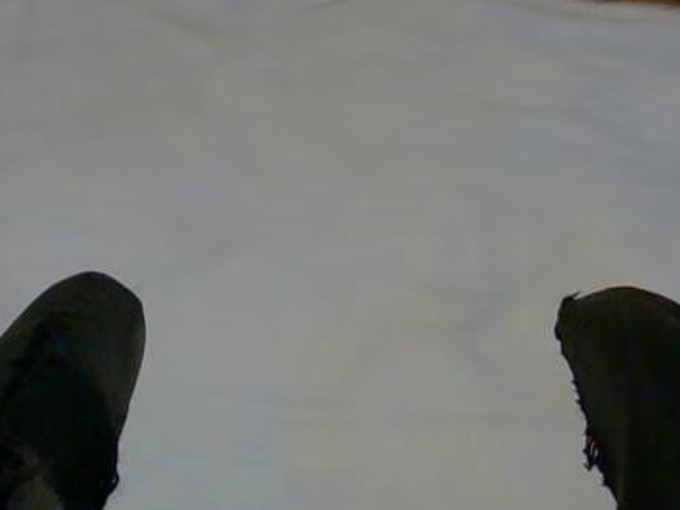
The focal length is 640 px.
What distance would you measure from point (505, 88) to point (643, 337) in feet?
1.363

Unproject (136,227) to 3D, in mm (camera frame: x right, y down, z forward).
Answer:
(-123, -16, 376)

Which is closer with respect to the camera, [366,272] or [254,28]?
[366,272]

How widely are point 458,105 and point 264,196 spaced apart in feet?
0.533

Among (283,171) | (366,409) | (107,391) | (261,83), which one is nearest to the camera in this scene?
(107,391)

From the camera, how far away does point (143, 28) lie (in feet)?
1.963

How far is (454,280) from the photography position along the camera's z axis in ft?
1.084

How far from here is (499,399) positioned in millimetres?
278

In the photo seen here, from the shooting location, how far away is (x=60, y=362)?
0.240ft

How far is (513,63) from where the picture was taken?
1.630 feet

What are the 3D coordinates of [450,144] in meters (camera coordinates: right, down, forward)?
(0.072, -0.072, 0.422)

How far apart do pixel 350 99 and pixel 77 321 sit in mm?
414

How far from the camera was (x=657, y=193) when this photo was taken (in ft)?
1.221

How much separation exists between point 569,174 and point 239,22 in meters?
0.354

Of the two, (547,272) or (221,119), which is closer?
(547,272)

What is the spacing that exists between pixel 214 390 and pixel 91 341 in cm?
21.3

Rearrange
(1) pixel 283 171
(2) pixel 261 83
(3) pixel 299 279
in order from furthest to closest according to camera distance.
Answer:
(2) pixel 261 83
(1) pixel 283 171
(3) pixel 299 279

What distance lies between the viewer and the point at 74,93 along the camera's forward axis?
512 millimetres

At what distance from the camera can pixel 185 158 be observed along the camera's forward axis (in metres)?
0.429

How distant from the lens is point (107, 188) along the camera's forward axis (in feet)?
1.337

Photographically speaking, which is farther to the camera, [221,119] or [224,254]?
[221,119]

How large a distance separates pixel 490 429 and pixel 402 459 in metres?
0.039

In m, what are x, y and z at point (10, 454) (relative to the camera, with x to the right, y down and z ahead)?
(-0.032, 0.020, 0.061)
